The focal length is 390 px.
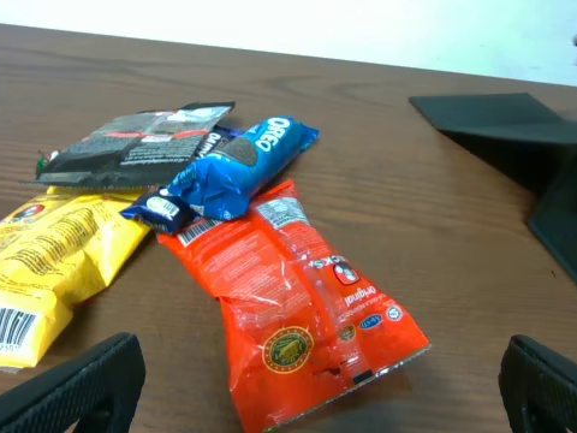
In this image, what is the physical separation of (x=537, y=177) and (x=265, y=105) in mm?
312

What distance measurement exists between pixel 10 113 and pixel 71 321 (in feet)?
0.899

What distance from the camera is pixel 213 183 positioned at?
10.11 inches

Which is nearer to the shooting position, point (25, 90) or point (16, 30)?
point (25, 90)

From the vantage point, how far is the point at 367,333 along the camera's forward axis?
0.224 metres

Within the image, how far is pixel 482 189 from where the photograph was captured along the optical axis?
0.371 meters

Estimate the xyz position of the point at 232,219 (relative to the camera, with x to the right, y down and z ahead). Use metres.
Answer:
(-0.037, 0.002, 0.265)

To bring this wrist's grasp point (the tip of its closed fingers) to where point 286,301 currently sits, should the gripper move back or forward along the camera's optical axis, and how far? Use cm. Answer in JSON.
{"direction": "forward", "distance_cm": 12.7}

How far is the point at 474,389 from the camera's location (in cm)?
22.9

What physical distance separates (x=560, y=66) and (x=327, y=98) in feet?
1.291

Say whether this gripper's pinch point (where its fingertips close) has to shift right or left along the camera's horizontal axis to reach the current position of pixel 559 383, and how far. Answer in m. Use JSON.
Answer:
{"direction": "right", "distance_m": 0.044}

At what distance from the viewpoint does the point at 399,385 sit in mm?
229

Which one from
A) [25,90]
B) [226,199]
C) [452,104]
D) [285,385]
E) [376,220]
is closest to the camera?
[285,385]

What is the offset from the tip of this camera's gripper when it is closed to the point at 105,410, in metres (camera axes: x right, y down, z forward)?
(-0.046, 0.008, -0.009)

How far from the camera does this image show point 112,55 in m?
0.524

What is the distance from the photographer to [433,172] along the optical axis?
0.386 metres

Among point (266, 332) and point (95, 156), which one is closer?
point (266, 332)

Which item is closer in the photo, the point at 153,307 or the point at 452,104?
the point at 153,307

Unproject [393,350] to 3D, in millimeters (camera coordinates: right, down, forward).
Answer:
(61, 78, 223)

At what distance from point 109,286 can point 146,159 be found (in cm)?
9.3

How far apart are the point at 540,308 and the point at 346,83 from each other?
0.363m

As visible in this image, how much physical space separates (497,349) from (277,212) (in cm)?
17.4

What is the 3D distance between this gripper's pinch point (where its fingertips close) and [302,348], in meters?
0.126

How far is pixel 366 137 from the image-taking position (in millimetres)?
424

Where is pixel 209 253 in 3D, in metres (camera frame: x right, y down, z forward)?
(-0.049, 0.023, 0.251)

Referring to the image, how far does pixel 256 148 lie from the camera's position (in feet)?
0.960

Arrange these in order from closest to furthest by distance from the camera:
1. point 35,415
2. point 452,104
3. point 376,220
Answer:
point 35,415, point 376,220, point 452,104
